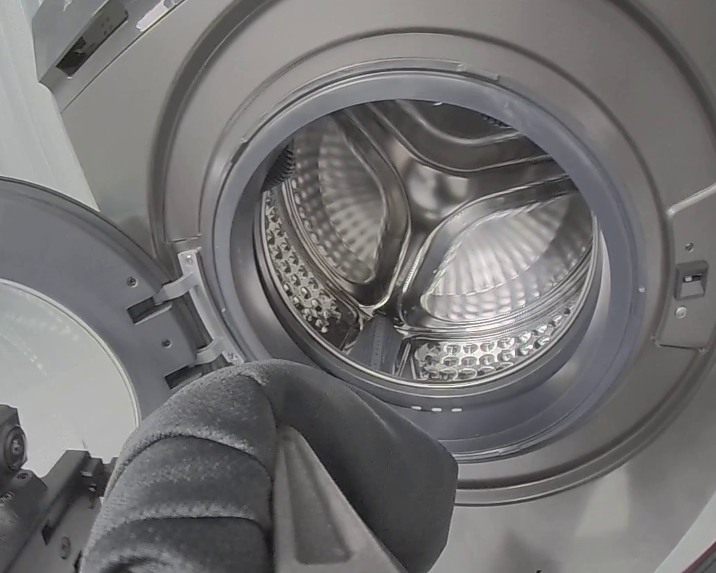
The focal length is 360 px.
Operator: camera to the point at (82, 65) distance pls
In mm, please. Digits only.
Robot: 224
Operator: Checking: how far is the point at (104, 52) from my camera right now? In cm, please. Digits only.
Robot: 21.0
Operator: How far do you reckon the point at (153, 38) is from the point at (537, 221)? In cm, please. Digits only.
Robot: 51.0
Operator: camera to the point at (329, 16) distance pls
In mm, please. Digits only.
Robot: 177
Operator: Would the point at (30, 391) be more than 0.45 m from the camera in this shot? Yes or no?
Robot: no
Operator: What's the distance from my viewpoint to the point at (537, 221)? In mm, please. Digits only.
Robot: 498
